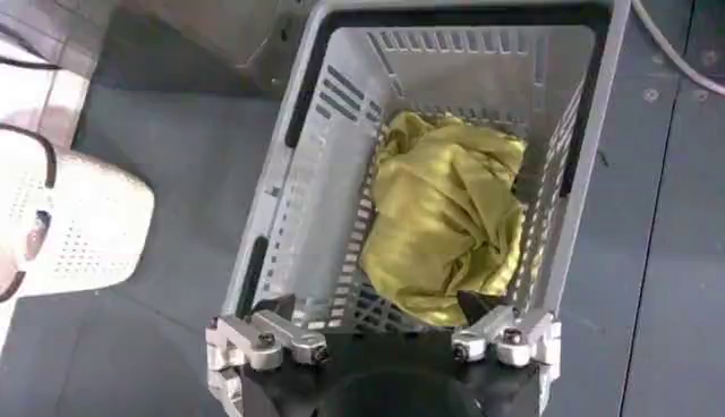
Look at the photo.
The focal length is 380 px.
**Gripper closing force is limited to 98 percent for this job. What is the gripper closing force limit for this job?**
98 percent

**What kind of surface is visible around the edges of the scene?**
A dark grey panelled floor

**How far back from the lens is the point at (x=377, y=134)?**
The point at (x=377, y=134) sits about 537 millimeters away.

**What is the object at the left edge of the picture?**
It is a white container with small holes in its side, like a laundry basket.

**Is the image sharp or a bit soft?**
The image is a bit soft and grainy, with the left side looking overexposed.

